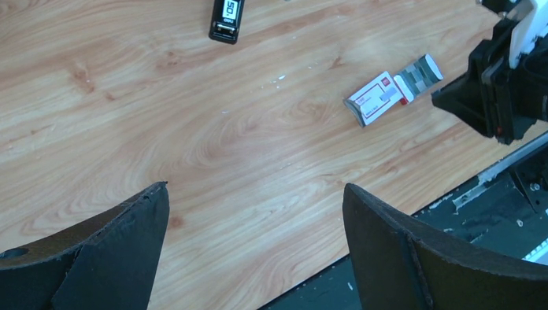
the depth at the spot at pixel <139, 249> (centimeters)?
Estimated at 10.9 cm.
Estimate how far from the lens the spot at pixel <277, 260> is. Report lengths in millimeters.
The depth is 358 mm.
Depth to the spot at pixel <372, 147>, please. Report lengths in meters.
Depth: 0.412 m.
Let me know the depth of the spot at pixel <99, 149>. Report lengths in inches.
Roughly 12.7 in.
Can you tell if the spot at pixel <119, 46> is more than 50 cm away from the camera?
No
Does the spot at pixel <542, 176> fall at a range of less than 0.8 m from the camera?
Yes
